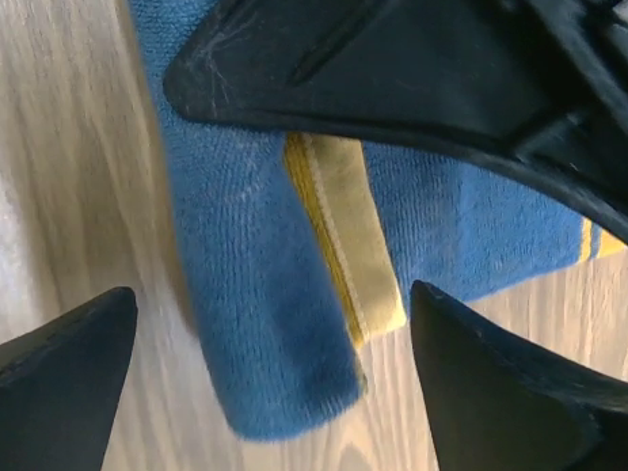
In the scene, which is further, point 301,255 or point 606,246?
point 606,246

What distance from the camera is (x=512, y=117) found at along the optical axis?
0.323 feet

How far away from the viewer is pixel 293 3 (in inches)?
4.21

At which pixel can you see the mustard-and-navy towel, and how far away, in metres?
(233, 211), 0.137 metres

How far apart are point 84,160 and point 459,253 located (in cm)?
12.5

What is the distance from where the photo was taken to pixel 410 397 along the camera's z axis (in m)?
0.219

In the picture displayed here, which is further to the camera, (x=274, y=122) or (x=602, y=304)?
(x=602, y=304)

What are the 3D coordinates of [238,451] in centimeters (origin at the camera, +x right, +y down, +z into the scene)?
(-2.8, 8.0, 19.8)

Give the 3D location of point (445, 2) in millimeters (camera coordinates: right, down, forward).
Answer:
(23, -41, 95)

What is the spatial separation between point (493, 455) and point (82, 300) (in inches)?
4.91

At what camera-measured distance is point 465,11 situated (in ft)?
0.308

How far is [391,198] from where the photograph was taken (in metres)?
0.167

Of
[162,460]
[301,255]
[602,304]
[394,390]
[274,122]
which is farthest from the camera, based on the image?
[602,304]

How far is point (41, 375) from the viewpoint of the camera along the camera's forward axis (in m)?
0.093

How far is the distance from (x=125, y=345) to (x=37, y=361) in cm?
4.9

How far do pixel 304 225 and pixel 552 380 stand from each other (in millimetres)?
83

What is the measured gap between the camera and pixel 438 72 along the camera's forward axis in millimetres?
101

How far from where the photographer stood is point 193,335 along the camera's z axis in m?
0.179
